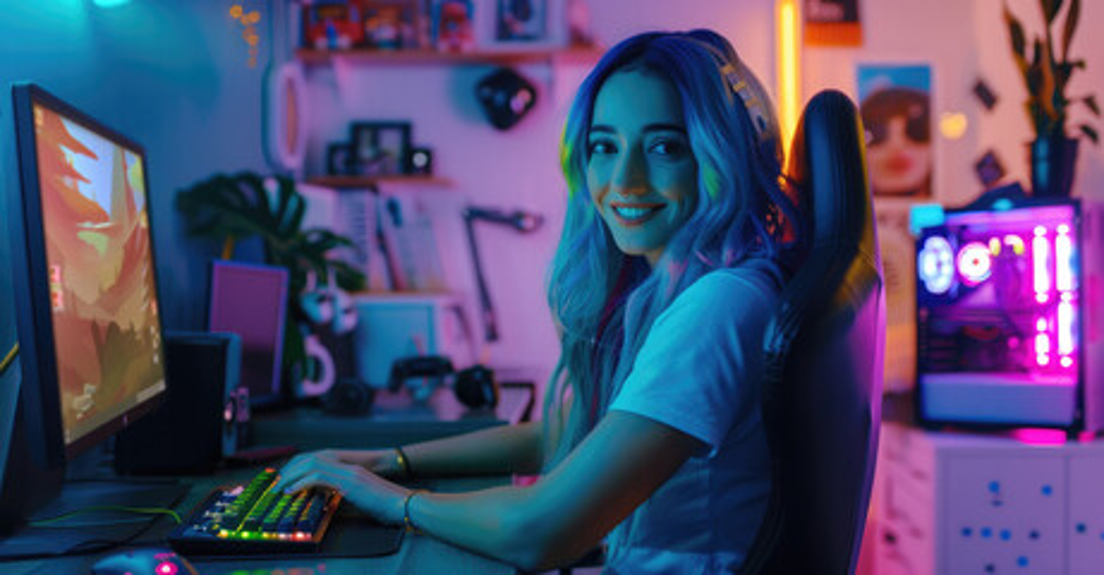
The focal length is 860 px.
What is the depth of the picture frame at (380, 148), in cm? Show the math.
Endpoints: (349, 143), (412, 143)
Physical size ≈ 21.1 cm
Size in pixels = 412 - 349 = 63 px
Distance from the camera = focal length * physical size / size in pixels = 860 * 21.1 / 63 = 288.0 cm
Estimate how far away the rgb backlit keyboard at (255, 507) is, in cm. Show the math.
Endpoints: (175, 531), (330, 525)
Physical size ≈ 16.6 cm
Size in pixels = sqrt((330 - 175)^2 + (531 - 525)^2) = 155 px
Distance from the camera = focal length * physical size / size in pixels = 860 * 16.6 / 155 = 92.1 cm
